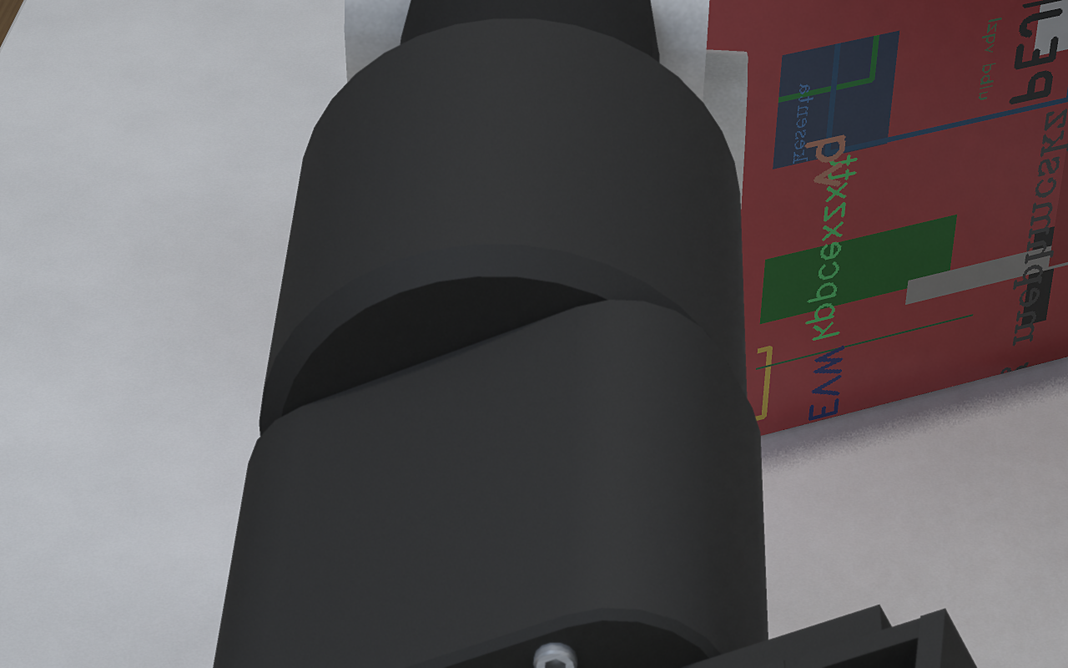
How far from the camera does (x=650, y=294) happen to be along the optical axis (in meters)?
0.390

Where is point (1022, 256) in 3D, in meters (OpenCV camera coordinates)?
(0.141, -0.022, 0.860)

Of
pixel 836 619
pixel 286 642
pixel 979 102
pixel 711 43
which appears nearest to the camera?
pixel 836 619

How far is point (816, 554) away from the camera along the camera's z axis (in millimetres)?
818

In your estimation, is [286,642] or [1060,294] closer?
[286,642]

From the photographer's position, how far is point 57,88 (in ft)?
3.288

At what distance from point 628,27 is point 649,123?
0.050m

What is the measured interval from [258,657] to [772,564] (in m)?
0.463

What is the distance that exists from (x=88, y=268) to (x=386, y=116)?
1.681ft

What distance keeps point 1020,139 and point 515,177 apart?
45.7 cm

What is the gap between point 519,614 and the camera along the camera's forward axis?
0.346 m

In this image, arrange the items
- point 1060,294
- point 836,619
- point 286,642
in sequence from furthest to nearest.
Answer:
1. point 1060,294
2. point 286,642
3. point 836,619

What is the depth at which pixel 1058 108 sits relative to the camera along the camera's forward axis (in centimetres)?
83.3

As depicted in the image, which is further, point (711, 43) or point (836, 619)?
point (711, 43)

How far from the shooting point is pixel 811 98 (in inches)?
31.25

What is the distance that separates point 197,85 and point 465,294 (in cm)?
63.1

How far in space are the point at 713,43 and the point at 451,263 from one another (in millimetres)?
392

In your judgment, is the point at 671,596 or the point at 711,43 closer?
the point at 671,596

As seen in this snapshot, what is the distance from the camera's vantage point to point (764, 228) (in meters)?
0.813

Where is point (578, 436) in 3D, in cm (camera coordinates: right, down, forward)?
(0.5, 1.3, 36.7)

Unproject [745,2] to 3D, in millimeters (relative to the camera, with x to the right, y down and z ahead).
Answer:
(54, -85, 766)

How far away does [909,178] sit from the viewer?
2.705 feet

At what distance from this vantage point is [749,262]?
2.685 ft
